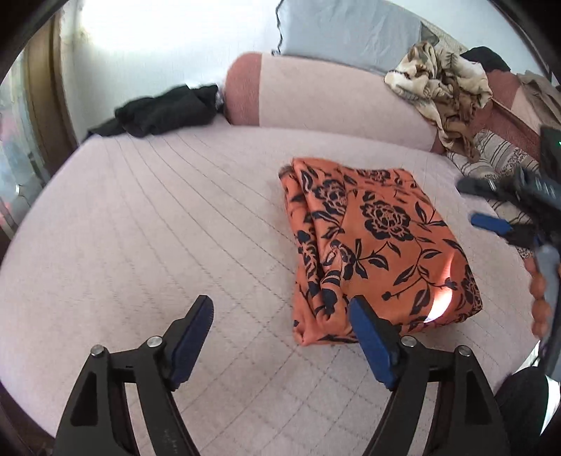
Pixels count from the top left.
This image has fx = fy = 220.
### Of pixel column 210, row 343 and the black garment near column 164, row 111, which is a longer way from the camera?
The black garment near column 164, row 111.

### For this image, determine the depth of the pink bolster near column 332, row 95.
550 mm.

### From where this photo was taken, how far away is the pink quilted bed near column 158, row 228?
279 mm.

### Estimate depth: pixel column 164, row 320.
197 mm.

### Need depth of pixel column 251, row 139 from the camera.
490 mm.

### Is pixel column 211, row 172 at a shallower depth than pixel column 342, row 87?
Yes.

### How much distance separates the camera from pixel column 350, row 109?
576 mm.

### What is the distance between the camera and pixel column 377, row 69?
556 mm.

